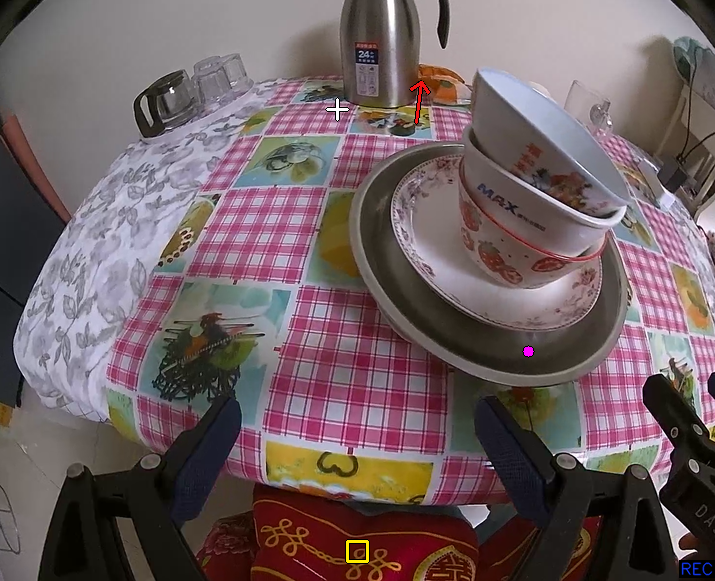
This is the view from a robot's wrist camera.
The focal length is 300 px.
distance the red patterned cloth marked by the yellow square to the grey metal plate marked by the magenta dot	17.5 cm
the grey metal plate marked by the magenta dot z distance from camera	16.2 cm
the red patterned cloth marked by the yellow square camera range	14.4 cm
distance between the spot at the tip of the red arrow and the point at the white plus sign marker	16.6 cm
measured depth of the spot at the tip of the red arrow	43.2 cm
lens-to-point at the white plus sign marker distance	41.9 cm
